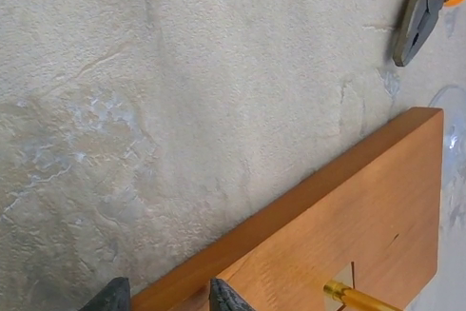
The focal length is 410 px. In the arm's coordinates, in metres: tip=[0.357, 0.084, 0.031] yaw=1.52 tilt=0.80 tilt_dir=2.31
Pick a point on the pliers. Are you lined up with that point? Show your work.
Pliers: pixel (416, 25)
Going straight down, the gripper lands at: (145, 273)
Gap right in the picture ≈ 0.157 m
Gap up in the picture ≈ 0.102 m
Picture right, in the arm's axes = (cos(yaw), sin(yaw)) = (cos(1.52), sin(1.52)) = (0.051, 0.999)
Picture up, in the arm's axes = (-sin(yaw), cos(yaw)) = (-0.999, 0.051)
Move = gap right × picture right + gap up × picture up = 0.157 × (0.051, 0.999) + 0.102 × (-0.999, 0.051) = (-0.094, 0.162) m
New position = tip + move = (0.357, 0.084) + (-0.094, 0.162) = (0.263, 0.246) m
Length of the move = √((-0.094)² + 0.162²) = 0.187 m
Lined up (within 0.02 m)? 0.187 ≥ 0.02, so no
